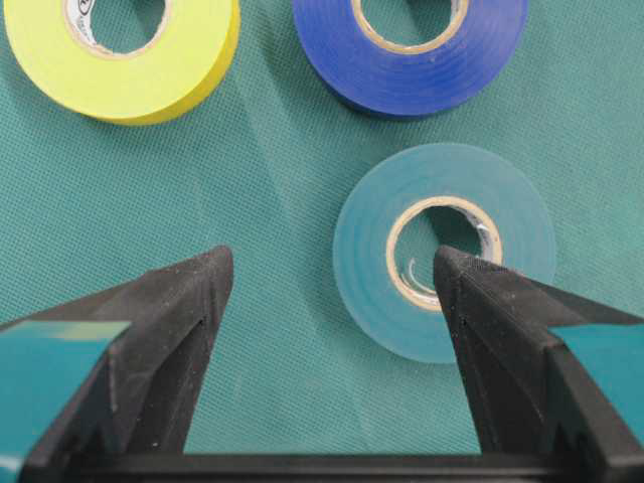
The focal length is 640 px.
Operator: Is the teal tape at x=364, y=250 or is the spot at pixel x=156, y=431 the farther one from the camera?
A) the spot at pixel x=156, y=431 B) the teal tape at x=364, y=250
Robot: B
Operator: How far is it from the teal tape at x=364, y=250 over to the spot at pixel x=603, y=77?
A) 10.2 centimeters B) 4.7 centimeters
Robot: A
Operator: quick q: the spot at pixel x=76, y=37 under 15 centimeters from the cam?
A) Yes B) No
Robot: B
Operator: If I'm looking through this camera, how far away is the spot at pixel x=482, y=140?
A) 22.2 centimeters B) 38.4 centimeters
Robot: A
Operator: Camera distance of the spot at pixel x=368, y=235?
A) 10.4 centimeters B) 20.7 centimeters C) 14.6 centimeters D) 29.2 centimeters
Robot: B
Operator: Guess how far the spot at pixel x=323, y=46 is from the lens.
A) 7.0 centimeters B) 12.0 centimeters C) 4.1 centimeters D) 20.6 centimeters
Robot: D
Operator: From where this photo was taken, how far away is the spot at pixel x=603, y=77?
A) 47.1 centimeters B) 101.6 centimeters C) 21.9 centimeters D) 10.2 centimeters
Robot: C
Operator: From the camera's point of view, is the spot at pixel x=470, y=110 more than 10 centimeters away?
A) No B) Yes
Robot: B
